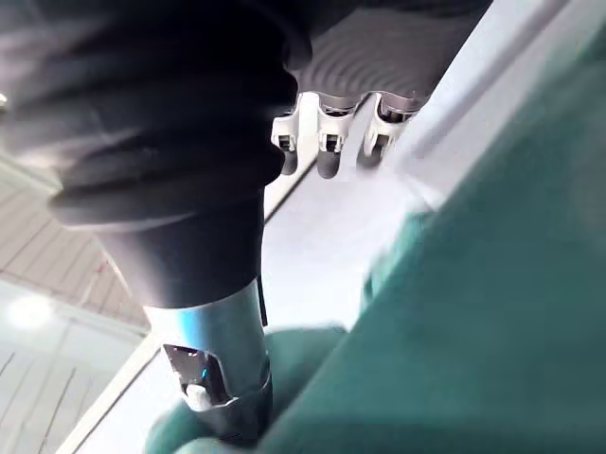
I need to know which is nearer the camera, the spot at pixel (336, 132) or the teal garment located at (492, 285).
A) the spot at pixel (336, 132)
B) the teal garment located at (492, 285)
B
Out of the spot at pixel (578, 360) and the spot at pixel (166, 116), which one is the farther away?
A) the spot at pixel (578, 360)
B) the spot at pixel (166, 116)
A
How much distance separates the camera from the spot at pixel (279, 161)?
A) 10.3 cm
B) 16.6 cm
C) 6.4 cm
D) 26.9 cm
C
Please compute the straight-line distance between the spot at pixel (578, 360) and the spot at pixel (398, 349).
A) 5.4 cm
B) 2.8 cm
A
How far does the spot at pixel (243, 410) lie from the point of view of this shot?
A) 4.9 cm
B) 7.6 cm
C) 3.1 cm
D) 2.0 cm
B
Depth reading at the spot at pixel (468, 26)?
A) 6.7 cm
B) 4.0 cm
C) 11.3 cm
A
How far back from the lens is the spot at pixel (398, 349)?
A) 8.6 cm
B) 4.6 cm
A
